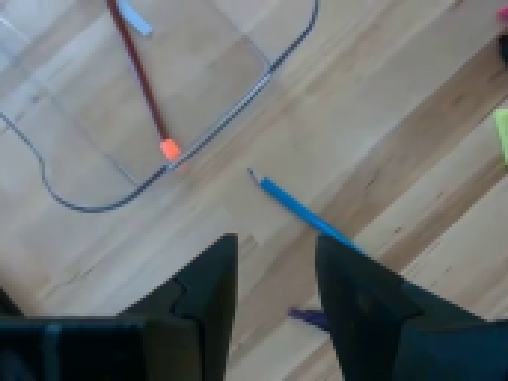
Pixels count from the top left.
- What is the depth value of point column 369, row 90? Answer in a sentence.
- Point column 369, row 90 has a depth from the camera of 0.278 m.
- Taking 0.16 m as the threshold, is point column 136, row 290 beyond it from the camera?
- Yes.
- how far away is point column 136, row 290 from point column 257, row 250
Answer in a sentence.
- The distance separating point column 257, row 250 and point column 136, row 290 is roughly 0.100 m.
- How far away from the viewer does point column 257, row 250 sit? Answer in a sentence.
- The camera sees point column 257, row 250 at a depth of 0.271 m.
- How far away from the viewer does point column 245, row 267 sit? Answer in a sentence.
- The scene depth at point column 245, row 267 is 0.270 m.
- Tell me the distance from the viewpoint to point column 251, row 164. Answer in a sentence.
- From the lens, point column 251, row 164 is about 0.274 m away.
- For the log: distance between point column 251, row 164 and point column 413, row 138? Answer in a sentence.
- A straight line from point column 251, row 164 to point column 413, row 138 would be 0.132 m long.
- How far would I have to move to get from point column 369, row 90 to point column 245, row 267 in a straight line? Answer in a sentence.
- distance from point column 369, row 90 to point column 245, row 267 is roughly 0.174 m
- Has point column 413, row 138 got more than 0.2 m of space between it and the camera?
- Yes.
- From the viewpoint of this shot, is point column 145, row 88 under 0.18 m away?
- No.
